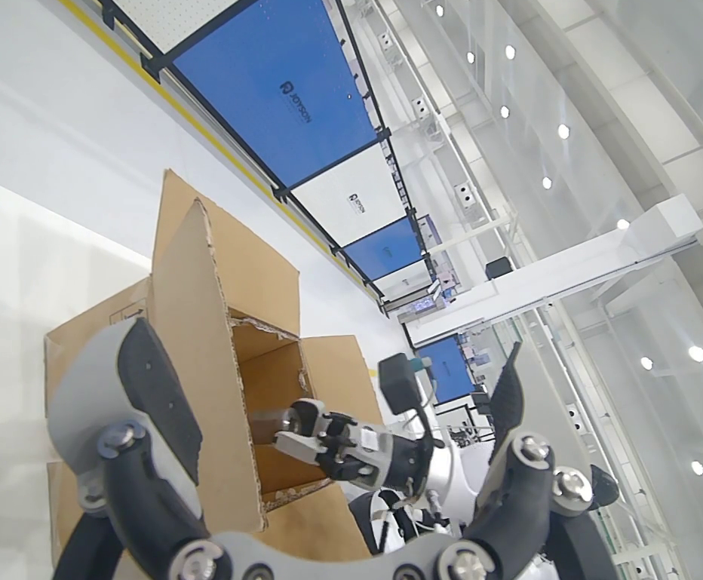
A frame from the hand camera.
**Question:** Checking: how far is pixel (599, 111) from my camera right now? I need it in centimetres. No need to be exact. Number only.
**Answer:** 752

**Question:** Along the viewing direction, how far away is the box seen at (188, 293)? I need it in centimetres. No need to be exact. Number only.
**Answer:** 28

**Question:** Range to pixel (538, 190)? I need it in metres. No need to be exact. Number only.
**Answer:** 8.65

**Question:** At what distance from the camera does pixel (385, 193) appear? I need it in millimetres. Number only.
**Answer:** 3906

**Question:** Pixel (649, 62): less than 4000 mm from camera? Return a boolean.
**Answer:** false

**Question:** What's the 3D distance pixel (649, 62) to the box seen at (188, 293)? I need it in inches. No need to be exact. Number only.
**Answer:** 391

